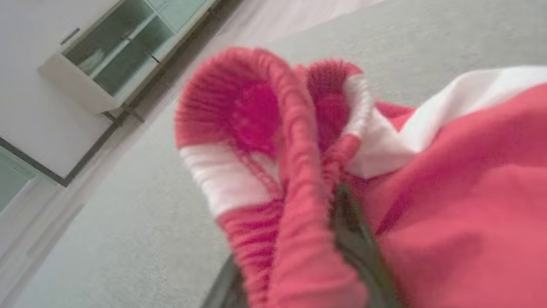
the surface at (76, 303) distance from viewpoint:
31 cm.
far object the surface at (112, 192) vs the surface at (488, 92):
The surface at (112, 192).
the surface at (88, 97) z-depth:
197 cm.
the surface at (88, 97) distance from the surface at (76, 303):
191 cm.
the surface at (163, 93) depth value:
209 cm.
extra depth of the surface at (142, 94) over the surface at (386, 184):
203 cm.
